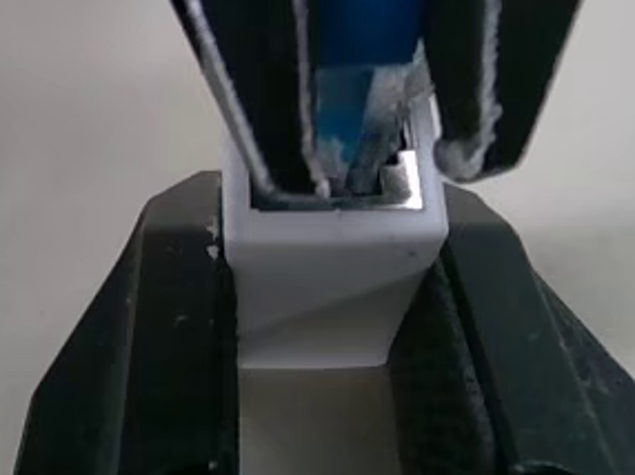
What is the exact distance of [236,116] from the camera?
0.195ft

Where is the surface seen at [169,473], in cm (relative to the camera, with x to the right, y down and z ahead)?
(-1.0, 1.6, 6.1)

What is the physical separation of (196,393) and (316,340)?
0.025 meters

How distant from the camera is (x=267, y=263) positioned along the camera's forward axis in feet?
0.246

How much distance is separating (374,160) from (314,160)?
12 millimetres

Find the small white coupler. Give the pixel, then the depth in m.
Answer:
[320, 283], 0.078 m

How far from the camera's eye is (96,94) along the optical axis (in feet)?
0.362

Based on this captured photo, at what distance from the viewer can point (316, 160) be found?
6.2 centimetres

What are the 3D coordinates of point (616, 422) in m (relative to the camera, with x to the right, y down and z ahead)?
(0.021, 0.013, 0.068)

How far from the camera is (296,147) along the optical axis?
6.1 centimetres

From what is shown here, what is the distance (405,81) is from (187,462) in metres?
0.032

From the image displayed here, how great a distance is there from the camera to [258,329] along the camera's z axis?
0.084 metres

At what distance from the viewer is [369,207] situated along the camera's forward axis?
7.5 cm

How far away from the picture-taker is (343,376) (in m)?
0.094

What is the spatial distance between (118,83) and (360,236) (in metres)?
0.051
